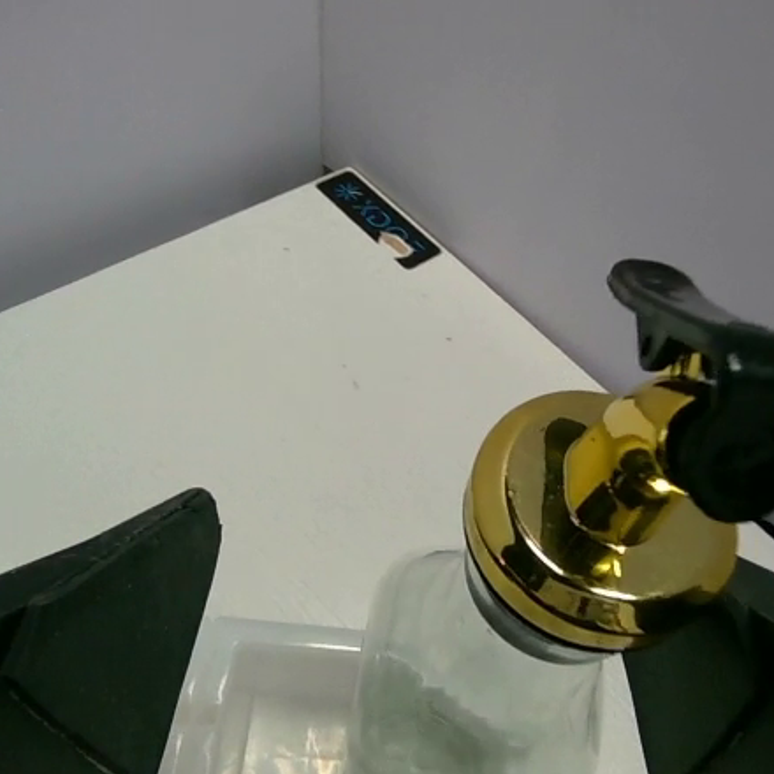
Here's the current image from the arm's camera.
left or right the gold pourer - Right
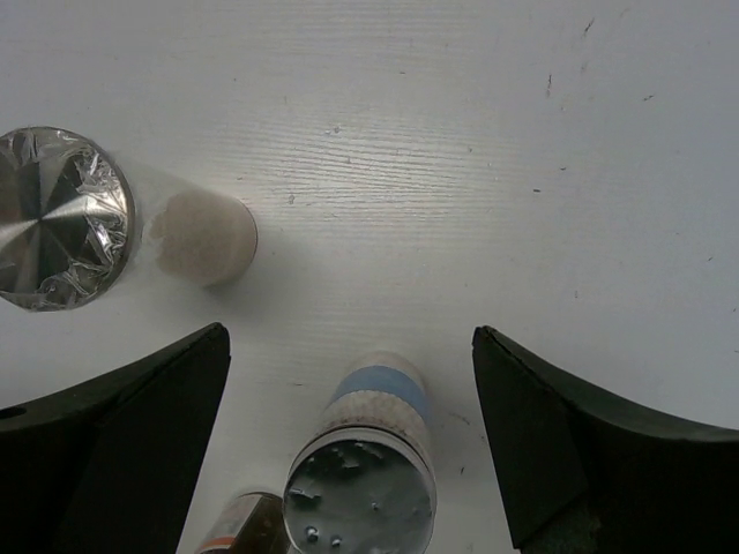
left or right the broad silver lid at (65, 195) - Left
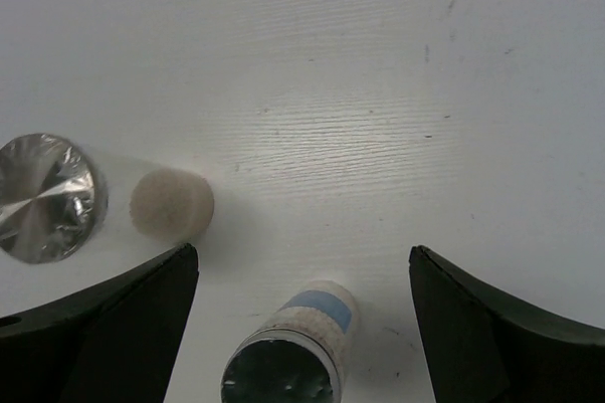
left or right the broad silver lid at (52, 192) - Left
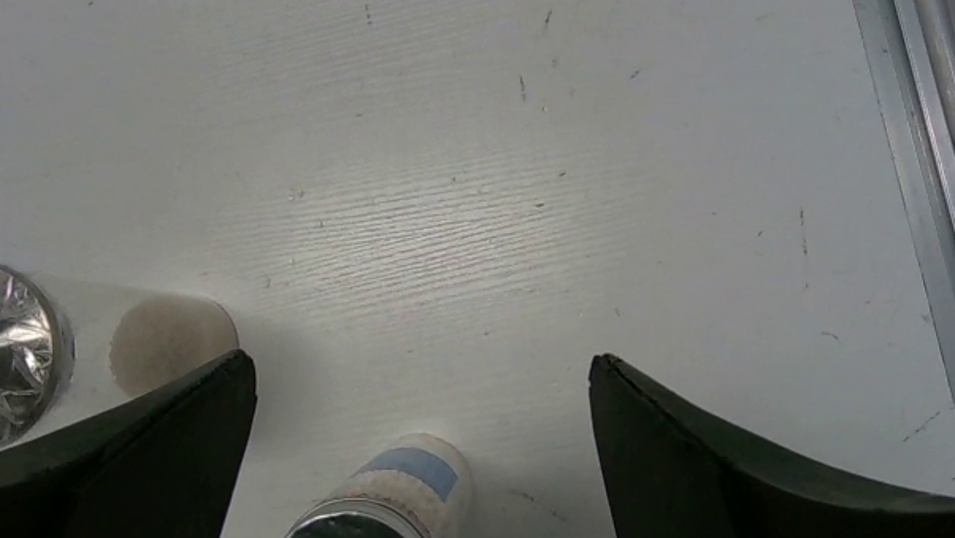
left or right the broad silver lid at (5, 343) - Left
